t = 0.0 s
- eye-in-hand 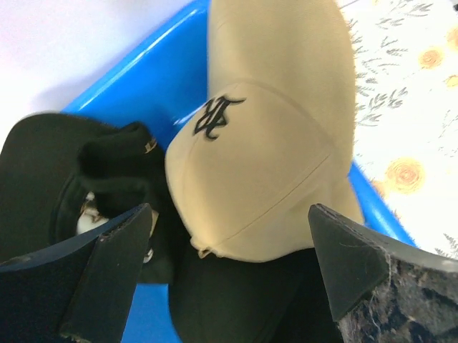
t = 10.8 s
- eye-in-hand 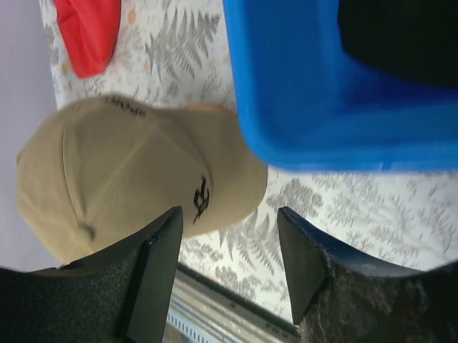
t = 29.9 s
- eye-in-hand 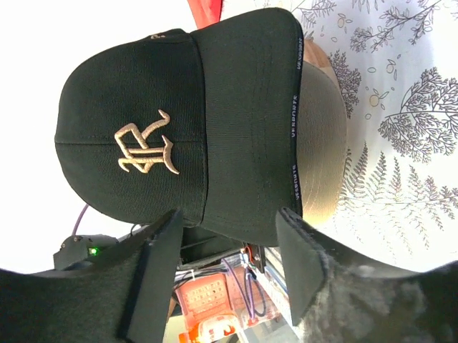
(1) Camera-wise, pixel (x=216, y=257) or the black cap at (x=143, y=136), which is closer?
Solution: The black cap at (x=143, y=136) is closest.
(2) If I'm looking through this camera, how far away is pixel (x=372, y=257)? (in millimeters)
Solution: Pixel (x=372, y=257) sits about 251 millimetres away.
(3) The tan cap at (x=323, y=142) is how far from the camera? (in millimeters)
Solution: Looks like 218 millimetres.
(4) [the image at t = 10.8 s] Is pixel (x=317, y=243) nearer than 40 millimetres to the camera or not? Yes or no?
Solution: No
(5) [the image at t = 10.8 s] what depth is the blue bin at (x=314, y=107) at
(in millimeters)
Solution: The blue bin at (x=314, y=107) sits about 254 millimetres away.
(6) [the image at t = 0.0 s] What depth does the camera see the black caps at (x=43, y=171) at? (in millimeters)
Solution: 282 millimetres, roughly.
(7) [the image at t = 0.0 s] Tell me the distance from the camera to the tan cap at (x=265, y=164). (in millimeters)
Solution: Roughly 196 millimetres.
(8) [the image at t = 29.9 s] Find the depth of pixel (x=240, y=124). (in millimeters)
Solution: About 184 millimetres from the camera.
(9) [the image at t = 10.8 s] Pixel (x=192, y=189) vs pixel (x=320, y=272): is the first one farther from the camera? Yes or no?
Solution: Yes
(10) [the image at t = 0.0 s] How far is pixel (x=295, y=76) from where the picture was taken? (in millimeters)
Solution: Maybe 189 millimetres.
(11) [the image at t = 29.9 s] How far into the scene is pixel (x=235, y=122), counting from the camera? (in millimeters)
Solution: The depth is 186 millimetres.
